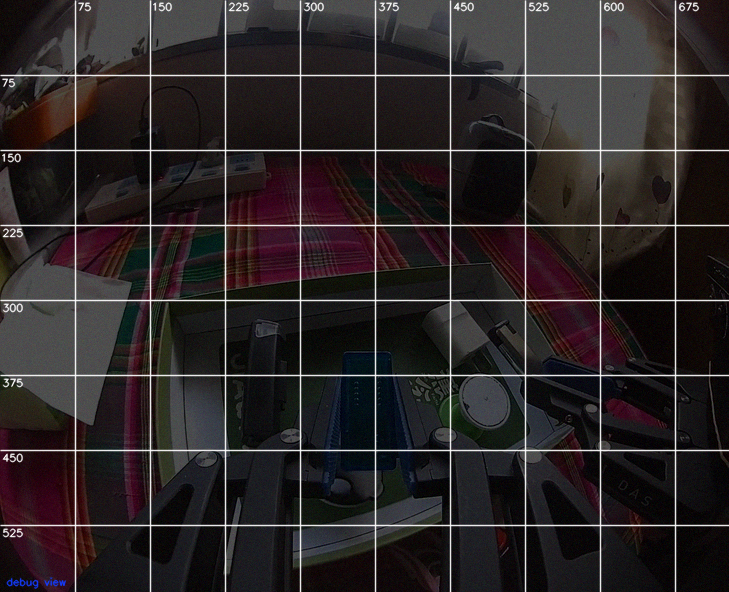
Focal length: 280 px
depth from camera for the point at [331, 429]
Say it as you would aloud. eight centimetres
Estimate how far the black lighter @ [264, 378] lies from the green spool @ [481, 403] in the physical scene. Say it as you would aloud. eleven centimetres
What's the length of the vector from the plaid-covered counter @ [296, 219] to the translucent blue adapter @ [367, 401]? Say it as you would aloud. twenty-two centimetres
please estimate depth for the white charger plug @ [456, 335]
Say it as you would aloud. eighteen centimetres
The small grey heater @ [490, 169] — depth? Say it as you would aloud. thirty centimetres
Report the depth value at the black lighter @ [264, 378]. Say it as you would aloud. thirteen centimetres
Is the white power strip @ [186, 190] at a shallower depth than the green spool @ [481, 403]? no
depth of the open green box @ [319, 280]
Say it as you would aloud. seventeen centimetres
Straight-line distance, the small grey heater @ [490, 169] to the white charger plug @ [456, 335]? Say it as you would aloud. twenty-five centimetres
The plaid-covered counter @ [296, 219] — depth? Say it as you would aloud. twenty-seven centimetres
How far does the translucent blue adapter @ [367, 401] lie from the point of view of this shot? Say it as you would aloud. eleven centimetres
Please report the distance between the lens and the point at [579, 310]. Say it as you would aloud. twenty-seven centimetres
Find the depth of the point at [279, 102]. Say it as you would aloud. thirty-five centimetres
